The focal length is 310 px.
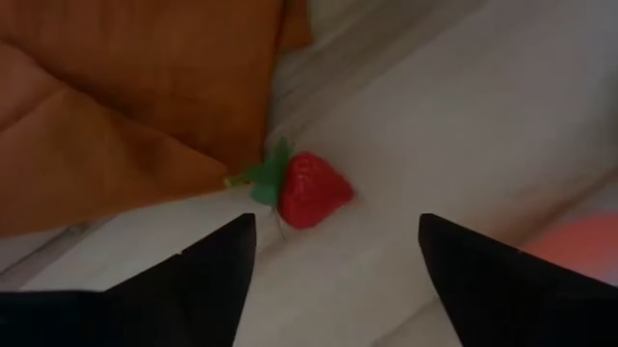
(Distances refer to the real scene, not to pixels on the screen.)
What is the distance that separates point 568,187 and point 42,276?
0.881 ft

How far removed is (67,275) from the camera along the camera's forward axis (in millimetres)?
150

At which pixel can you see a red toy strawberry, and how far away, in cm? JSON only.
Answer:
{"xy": [311, 189], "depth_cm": 12.9}

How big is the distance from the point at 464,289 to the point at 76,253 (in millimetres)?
167

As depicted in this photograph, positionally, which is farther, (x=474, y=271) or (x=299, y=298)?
(x=299, y=298)

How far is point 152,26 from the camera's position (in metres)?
0.128

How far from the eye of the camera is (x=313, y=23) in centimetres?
14.1

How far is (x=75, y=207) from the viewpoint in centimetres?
11.8

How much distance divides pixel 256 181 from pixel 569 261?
0.452ft

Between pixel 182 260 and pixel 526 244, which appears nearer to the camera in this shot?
pixel 182 260

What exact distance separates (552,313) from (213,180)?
11.4 cm

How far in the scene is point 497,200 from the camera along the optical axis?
16.1cm

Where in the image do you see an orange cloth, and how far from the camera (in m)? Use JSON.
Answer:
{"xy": [126, 96], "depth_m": 0.129}

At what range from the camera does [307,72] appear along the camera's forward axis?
0.469ft

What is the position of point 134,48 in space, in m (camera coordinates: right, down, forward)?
(-0.073, -0.053, 0.128)

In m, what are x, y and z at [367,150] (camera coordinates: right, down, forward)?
(0.027, -0.012, 0.151)

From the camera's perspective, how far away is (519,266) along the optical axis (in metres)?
0.067

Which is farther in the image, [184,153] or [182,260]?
[184,153]

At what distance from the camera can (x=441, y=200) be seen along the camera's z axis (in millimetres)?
158
